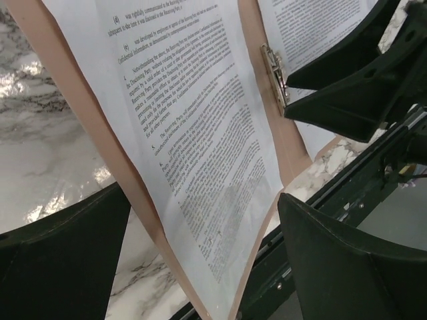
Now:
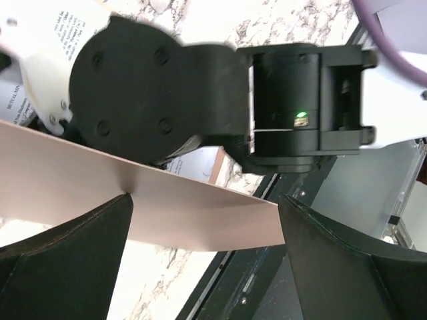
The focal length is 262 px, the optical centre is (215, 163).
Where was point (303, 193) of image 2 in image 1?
[361, 205]
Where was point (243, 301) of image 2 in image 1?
[278, 287]
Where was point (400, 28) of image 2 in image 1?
out of view
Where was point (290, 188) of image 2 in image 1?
[354, 195]
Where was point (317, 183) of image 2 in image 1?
[375, 202]
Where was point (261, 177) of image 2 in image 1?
[337, 171]
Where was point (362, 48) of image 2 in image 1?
moved
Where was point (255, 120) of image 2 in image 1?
out of view
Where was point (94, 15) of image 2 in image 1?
out of view
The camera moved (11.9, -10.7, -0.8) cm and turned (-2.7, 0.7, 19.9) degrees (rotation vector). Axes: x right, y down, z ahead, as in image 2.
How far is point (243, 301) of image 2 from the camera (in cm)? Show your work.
In image 1: (278, 287)
Lens distortion: small
With the camera's turn undone = (278, 287) rotated by (2.7, -0.7, -19.9) degrees = (309, 245)
Shift in x = 309 − 243 = 66 px
Pixels from centre = 309 − 215 = 94 px
Depth = (focal length × move right − pixels from centre × move ahead) ÷ shift = (262 × 11.9 − 94 × (-0.8)) ÷ 66 = (3117.8 − (-75.2)) ÷ 66 = 3193 ÷ 66 = 48.4 cm
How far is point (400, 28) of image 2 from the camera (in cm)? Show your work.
In image 1: out of view, so can't triangulate
Depth by eye ≈ 64.5 cm
